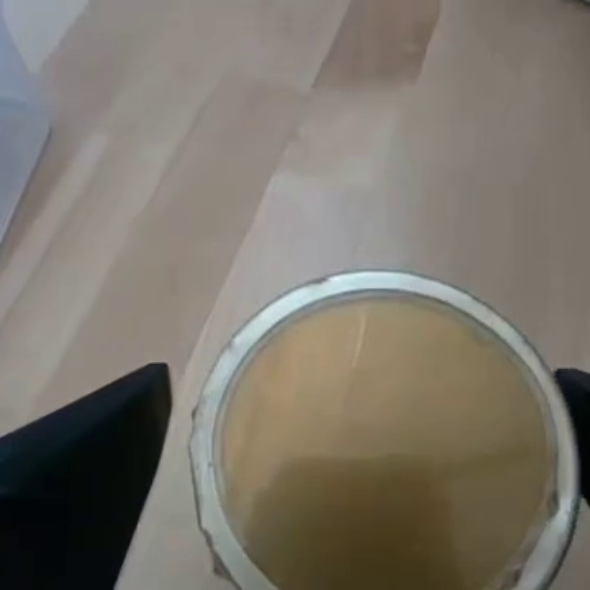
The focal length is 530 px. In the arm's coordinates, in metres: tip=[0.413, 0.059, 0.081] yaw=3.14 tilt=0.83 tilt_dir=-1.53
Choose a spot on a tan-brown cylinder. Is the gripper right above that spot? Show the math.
Tan-brown cylinder: at (377, 435)
Where the gripper would land: (348, 393)
Error right in the picture ~ 0.004 m
Error up in the picture ~ -0.013 m
Picture right, in the arm's axes = (cos(yaw), sin(yaw)) = (cos(3.14), sin(3.14)) = (-1.000, 0.002)
Picture up, in the arm's axes = (-sin(yaw), cos(yaw)) = (-0.002, -1.000)
Move = error right * picture right + error up * picture up = 0.004 * (-1.000, 0.002) + (-0.013) * (-0.002, -1.000) = (-0.004, 0.013) m
Target = tip + move = (0.413, 0.059) + (-0.004, 0.013) = (0.409, 0.072) m
Length of the move = sqrt((-0.004)**2 + 0.013**2) = 0.014 m
Lined up (within 0.02 m)? 0.014 < 0.02, so yes
